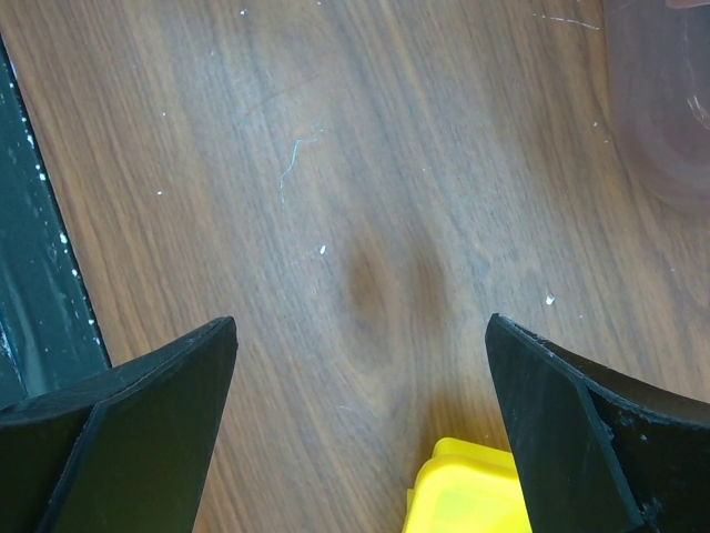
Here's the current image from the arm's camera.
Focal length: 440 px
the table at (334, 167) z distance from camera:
26cm.
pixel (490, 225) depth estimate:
26cm.
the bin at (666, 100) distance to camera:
24cm.
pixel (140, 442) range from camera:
9cm.
